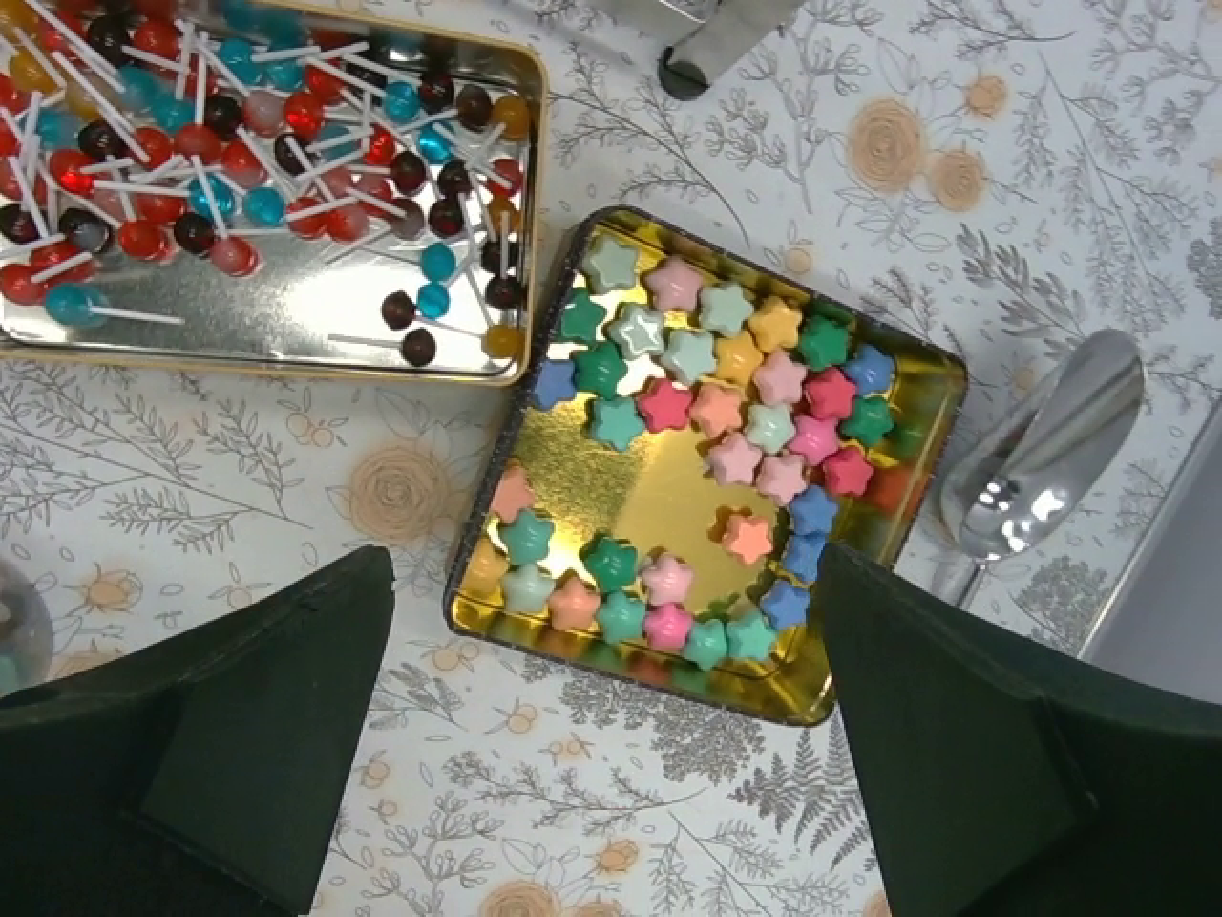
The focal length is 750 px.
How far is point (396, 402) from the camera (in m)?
0.308
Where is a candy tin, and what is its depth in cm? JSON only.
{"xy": [715, 421], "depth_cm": 31.9}
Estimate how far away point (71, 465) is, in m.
0.284
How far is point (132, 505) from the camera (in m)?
0.292
